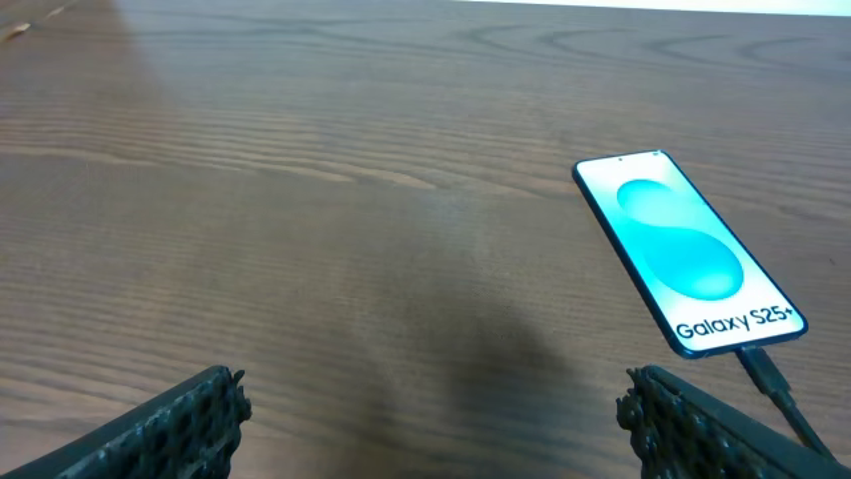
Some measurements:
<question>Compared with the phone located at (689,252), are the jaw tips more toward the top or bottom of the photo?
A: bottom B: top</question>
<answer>A: bottom</answer>
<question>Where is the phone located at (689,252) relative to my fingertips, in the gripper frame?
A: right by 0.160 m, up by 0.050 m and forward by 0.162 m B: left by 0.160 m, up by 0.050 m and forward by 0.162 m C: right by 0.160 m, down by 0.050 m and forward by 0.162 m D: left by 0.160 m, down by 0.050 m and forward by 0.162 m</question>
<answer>C: right by 0.160 m, down by 0.050 m and forward by 0.162 m</answer>
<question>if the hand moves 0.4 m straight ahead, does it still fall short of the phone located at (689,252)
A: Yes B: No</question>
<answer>B: No</answer>
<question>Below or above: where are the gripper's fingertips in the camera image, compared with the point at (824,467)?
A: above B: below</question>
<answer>A: above</answer>
